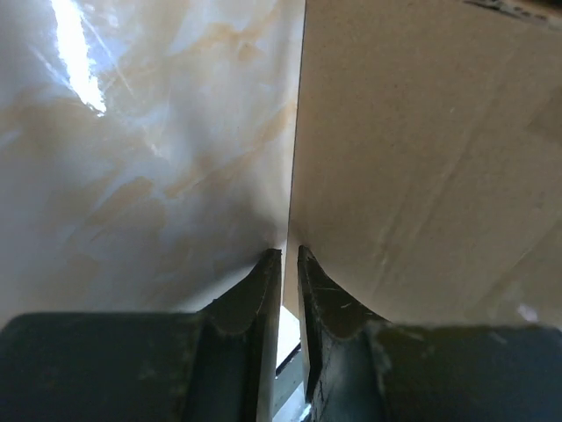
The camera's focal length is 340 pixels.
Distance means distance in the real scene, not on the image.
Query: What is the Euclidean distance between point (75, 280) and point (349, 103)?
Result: 7.7 centimetres
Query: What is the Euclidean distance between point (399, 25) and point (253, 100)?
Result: 3.8 centimetres
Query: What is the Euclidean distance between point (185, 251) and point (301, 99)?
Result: 5.6 centimetres
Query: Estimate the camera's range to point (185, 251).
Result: 10.0 centimetres
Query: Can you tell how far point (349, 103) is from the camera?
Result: 9.0 centimetres
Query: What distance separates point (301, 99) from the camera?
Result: 10.2 centimetres
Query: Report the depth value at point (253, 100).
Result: 8.8 centimetres
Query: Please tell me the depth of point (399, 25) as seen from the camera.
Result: 7.1 centimetres
